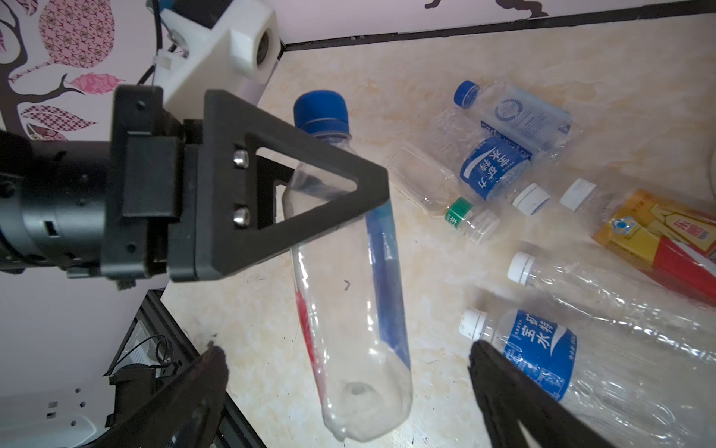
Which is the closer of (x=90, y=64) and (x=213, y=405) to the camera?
(x=213, y=405)

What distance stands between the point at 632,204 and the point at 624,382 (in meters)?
0.154

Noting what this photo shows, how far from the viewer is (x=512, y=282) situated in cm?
29.5

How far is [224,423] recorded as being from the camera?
421 millimetres

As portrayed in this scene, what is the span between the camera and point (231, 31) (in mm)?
131

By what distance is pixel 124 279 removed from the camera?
0.273 ft

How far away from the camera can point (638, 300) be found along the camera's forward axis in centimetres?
23.7

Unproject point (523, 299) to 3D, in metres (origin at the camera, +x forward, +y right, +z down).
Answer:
(0.285, 0.200, 0.093)

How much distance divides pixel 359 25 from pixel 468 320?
60.3cm

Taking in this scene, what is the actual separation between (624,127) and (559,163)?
0.071m

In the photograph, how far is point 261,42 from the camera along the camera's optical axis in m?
0.149

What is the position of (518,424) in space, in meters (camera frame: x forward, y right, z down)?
(0.076, 0.052, 0.060)

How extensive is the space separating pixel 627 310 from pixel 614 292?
1.6cm

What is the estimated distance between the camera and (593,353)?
0.246 meters

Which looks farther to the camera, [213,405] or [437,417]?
[437,417]

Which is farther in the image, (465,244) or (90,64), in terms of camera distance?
(90,64)

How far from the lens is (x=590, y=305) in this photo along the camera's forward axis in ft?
0.847

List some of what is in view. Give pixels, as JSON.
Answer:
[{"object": "red-gold bottle", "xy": [658, 240]}]
